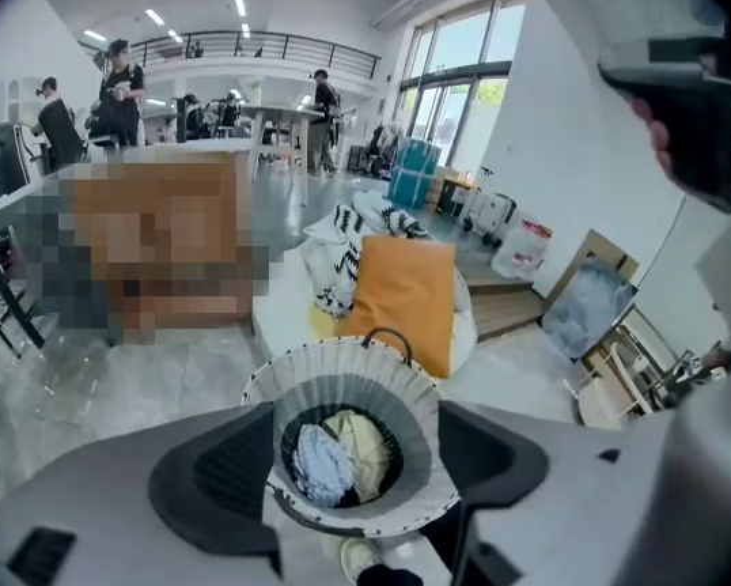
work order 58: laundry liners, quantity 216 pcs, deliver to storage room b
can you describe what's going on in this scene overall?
it's a big, bright indoor space with tall windows, an upper balcony and several people around tables in the background. up close there's a basket with some crumpled cloth in it, next to a pale seat with an orange cushion and a black and white patterned fabric. suitcases and other items sit along the wall on the right.
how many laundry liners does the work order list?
the work order lists 216 pcs.
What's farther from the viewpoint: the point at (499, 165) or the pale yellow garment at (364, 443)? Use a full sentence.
In terms of distance to the camera, between the point at (499, 165) and the pale yellow garment at (364, 443) the larger belongs to the point at (499, 165).
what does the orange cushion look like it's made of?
it looks like smooth leather or faux leather.
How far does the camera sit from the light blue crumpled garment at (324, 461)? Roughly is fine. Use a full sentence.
From the viewpoint of this photo, the light blue crumpled garment at (324, 461) is 19 in away.
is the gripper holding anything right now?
nothing that i can see
